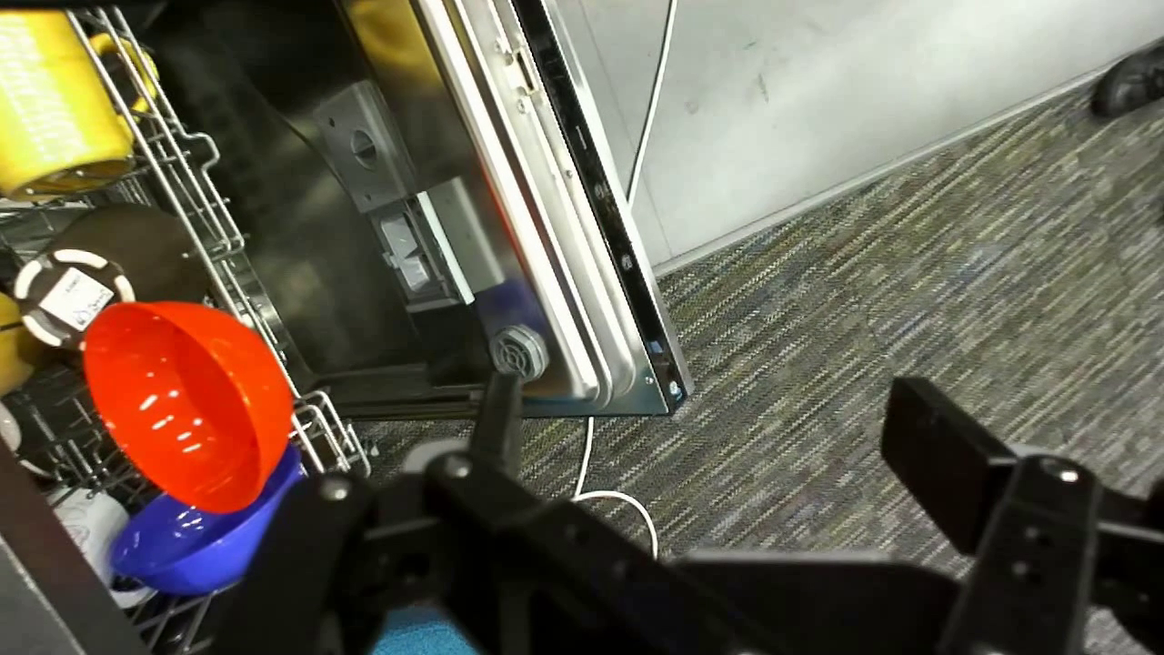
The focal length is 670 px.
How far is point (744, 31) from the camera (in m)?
1.250
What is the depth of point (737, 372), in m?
1.390
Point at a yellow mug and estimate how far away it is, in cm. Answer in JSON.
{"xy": [66, 139], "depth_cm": 41.6}
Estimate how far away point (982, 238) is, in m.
1.515
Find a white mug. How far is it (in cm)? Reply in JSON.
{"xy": [91, 515], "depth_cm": 48.7}
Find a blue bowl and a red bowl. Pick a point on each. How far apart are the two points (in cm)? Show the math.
Blue bowl: at (184, 547), depth ≈ 46.6 cm
Red bowl: at (187, 383), depth ≈ 41.8 cm
Difference across the image ≈ 12.2 cm
Depth difference = 46.6 − 41.8 = 4.8 cm
Straight-line distance = √(difference across the image² + depth difference²) = √(12.2² + 4.8²) = 13.1 cm
